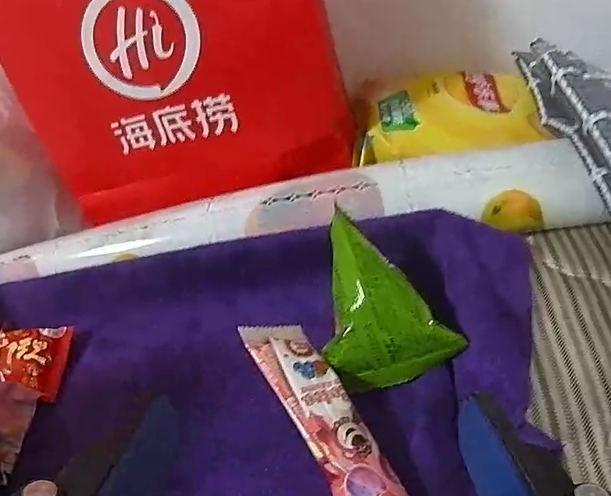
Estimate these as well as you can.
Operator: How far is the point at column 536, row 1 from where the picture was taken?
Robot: I'd estimate 13.0 inches.
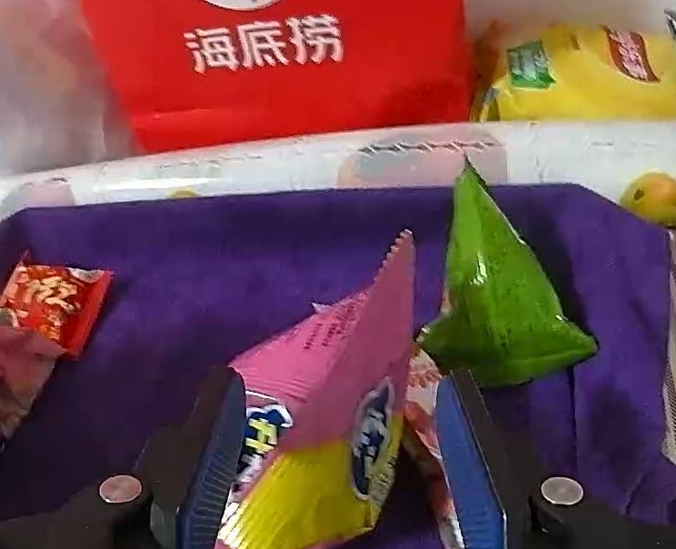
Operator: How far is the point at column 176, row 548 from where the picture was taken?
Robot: I'd estimate 2.8 inches.
